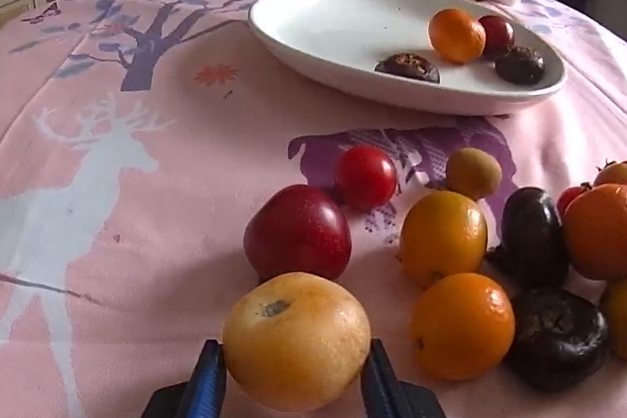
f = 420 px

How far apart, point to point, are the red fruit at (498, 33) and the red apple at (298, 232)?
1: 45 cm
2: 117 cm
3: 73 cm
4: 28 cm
4
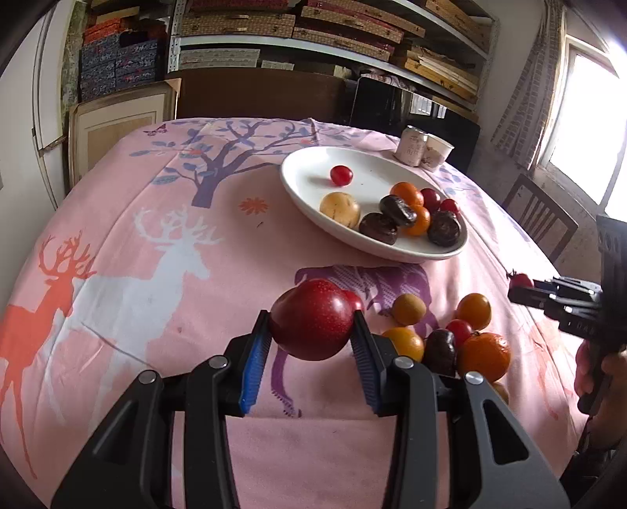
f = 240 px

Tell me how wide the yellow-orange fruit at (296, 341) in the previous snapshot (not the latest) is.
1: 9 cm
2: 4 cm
2
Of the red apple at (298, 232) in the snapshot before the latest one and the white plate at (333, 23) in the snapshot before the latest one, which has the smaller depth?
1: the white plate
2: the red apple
2
